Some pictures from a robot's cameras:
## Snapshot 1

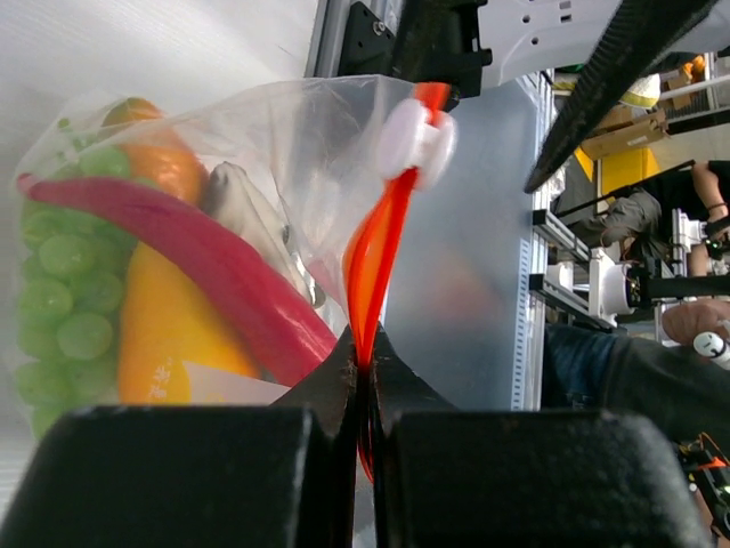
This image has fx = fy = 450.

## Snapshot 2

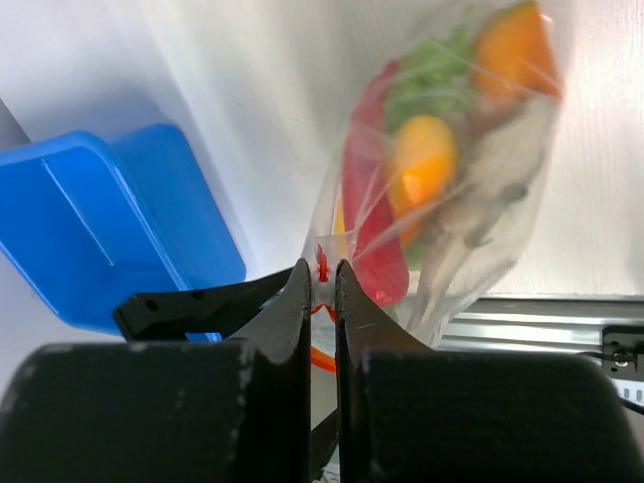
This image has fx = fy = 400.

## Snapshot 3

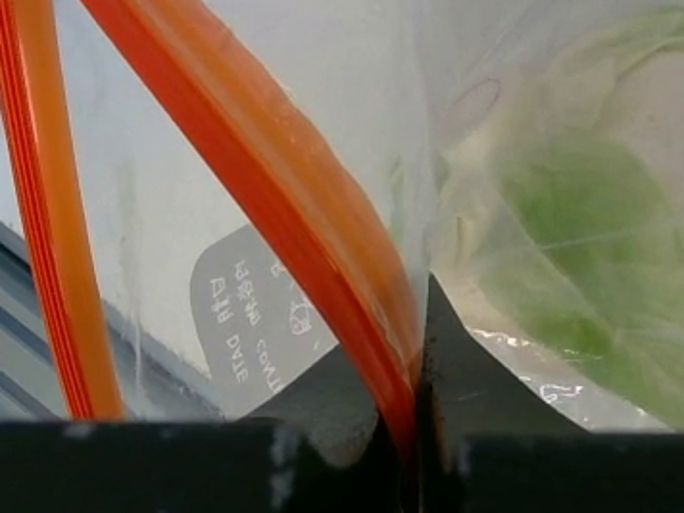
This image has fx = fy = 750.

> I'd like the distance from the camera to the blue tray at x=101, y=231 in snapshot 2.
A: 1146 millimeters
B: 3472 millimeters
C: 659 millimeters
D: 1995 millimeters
C: 659 millimeters
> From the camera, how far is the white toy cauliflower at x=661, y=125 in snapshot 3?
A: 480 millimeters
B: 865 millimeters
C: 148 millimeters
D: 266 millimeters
D: 266 millimeters
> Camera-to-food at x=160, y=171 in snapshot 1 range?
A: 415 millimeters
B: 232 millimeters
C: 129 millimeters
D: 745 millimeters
B: 232 millimeters
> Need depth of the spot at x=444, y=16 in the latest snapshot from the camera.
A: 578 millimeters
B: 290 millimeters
B: 290 millimeters
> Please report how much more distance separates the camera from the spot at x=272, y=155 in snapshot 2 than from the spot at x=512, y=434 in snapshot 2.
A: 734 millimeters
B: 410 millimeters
B: 410 millimeters
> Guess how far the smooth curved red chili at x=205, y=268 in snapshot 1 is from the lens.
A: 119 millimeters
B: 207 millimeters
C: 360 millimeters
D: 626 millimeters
B: 207 millimeters
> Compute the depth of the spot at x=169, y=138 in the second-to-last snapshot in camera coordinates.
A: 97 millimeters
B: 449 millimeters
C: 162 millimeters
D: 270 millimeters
B: 449 millimeters
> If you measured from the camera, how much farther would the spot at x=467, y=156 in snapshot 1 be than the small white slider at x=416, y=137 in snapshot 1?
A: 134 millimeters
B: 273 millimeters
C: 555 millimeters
C: 555 millimeters
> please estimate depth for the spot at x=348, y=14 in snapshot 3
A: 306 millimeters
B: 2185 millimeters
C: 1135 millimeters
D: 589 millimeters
A: 306 millimeters
